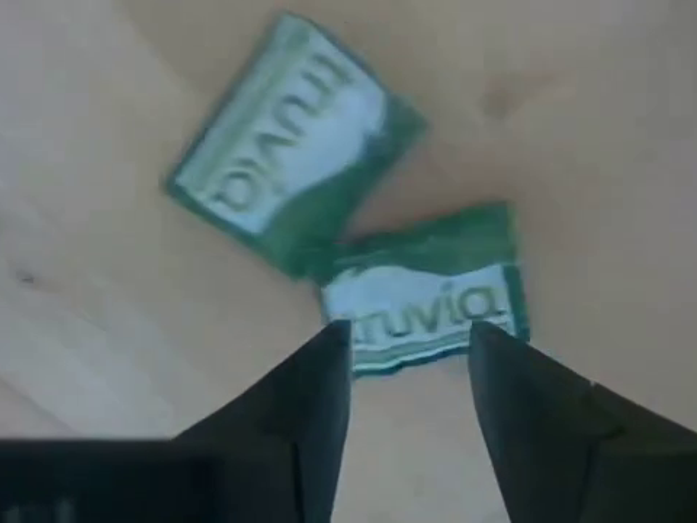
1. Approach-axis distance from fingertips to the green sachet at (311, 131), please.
Approximately 0.8 centimeters.
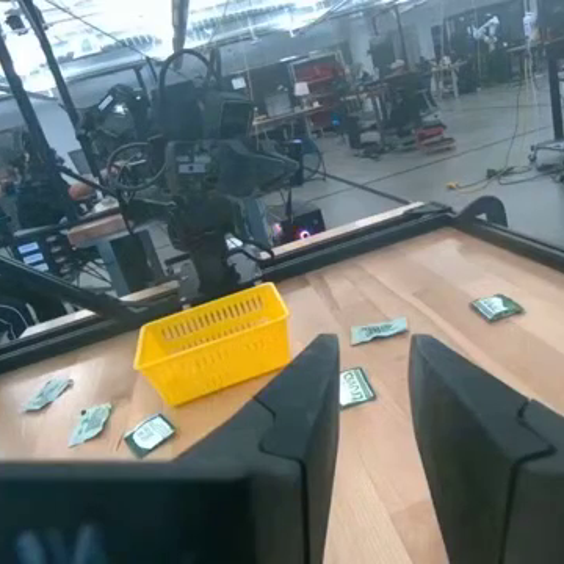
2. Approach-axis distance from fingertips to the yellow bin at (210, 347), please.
Approximately 32.8 centimeters.
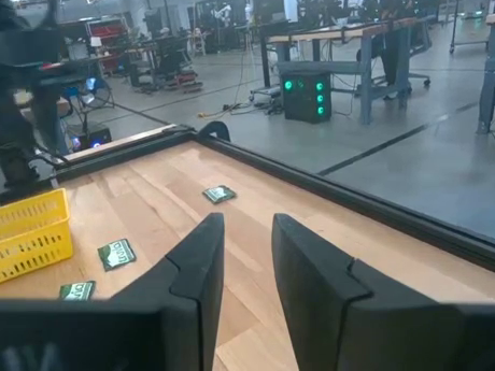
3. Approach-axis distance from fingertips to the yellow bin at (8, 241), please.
Approximately 24.5 centimeters.
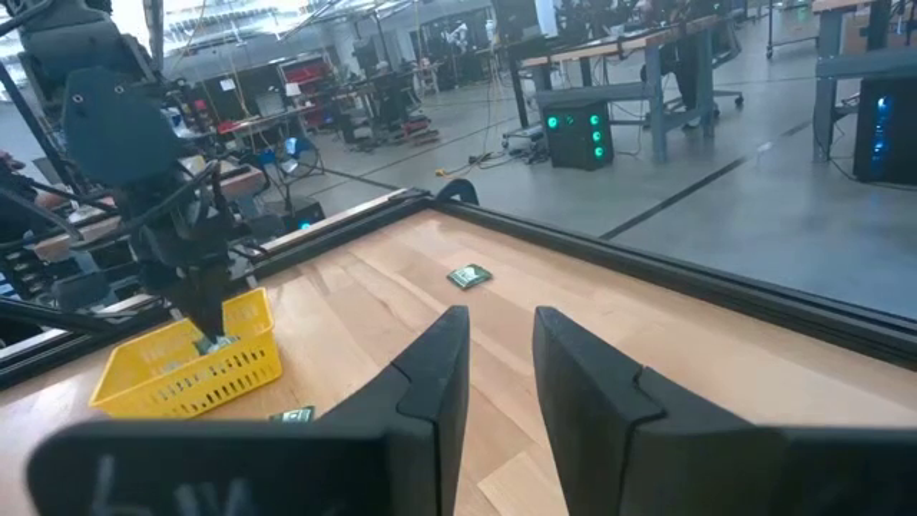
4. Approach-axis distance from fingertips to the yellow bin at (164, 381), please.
Approximately 23.0 centimeters.
